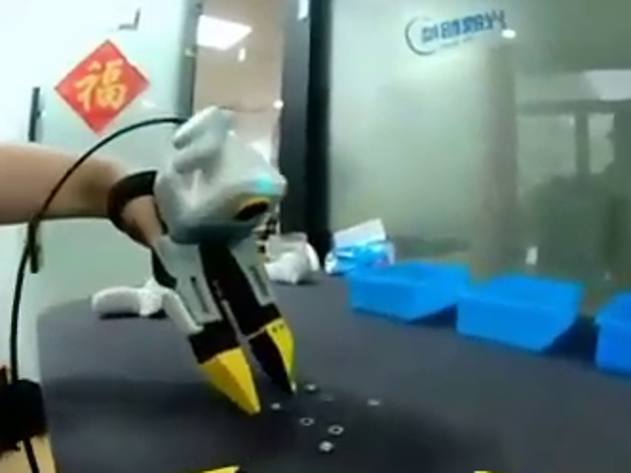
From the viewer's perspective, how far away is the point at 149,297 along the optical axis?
1.762 ft

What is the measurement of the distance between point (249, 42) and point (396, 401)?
1478 mm

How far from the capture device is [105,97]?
1.542 meters

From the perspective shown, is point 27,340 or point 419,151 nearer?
point 419,151

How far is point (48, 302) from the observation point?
146.0 cm

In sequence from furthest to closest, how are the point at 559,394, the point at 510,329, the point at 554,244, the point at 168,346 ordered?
the point at 554,244 > the point at 168,346 > the point at 510,329 > the point at 559,394

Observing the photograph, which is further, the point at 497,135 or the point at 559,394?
the point at 497,135

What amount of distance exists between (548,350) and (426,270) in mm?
281

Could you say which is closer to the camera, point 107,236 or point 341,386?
point 341,386

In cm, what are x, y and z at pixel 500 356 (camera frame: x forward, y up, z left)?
(35.4, -11.6, -18.2)

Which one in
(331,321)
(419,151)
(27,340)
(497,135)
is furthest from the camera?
(27,340)

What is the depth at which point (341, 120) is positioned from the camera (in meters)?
0.992

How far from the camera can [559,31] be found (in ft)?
1.796

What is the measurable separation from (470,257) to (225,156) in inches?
23.80

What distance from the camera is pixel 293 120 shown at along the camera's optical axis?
1.046 metres

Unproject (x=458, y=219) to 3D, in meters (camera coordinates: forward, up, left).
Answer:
(0.745, 0.037, -0.276)

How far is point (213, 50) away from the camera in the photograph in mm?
1648

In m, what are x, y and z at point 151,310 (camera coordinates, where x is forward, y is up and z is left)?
(0.531, -0.099, 0.235)

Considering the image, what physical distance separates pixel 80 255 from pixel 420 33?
5.060ft

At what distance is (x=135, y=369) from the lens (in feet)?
1.122

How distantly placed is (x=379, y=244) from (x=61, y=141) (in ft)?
4.777

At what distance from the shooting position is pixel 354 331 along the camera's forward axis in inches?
18.10

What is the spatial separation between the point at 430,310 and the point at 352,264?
32.2 cm
